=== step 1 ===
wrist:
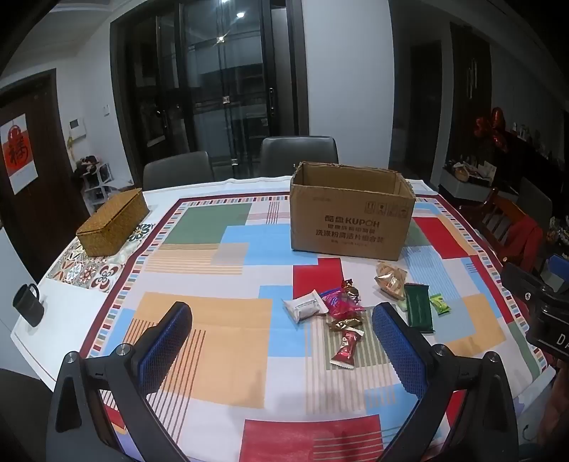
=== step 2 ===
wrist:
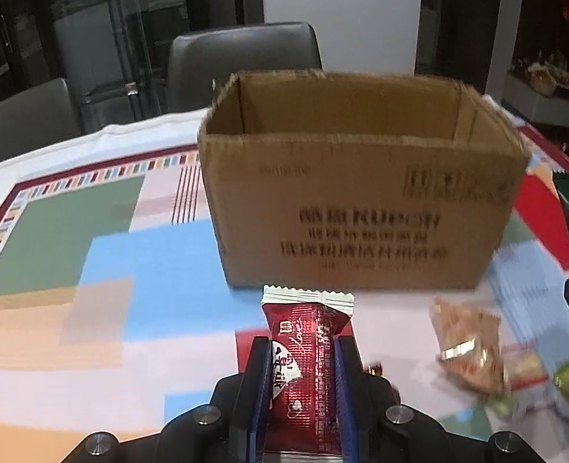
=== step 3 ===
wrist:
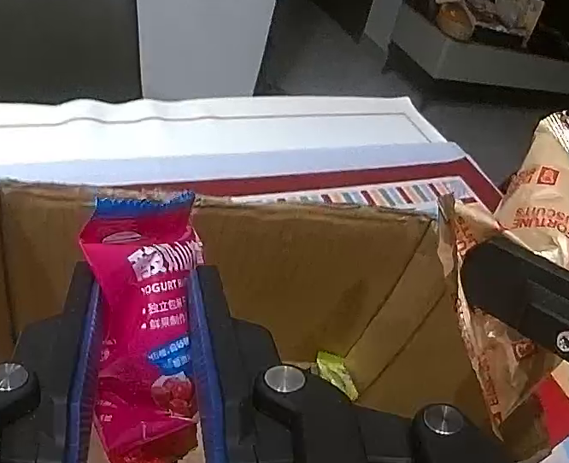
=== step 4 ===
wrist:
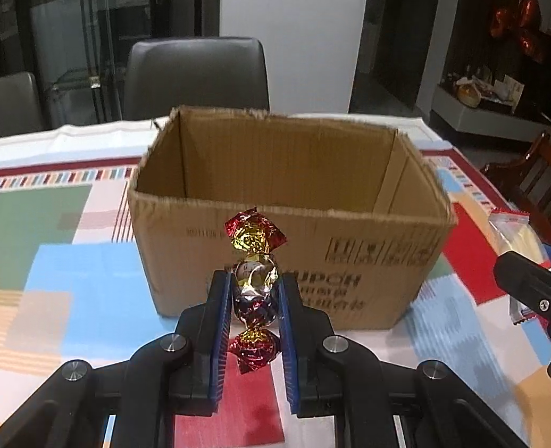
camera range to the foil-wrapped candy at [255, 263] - 11.9 centimeters
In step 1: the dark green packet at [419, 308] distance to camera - 30.5 centimeters
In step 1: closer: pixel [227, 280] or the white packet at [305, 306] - the white packet at [305, 306]
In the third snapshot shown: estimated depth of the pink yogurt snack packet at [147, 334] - 11.4 centimeters
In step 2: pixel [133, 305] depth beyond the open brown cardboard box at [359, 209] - 7.0 centimeters
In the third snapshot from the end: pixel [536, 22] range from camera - 170.6 centimeters
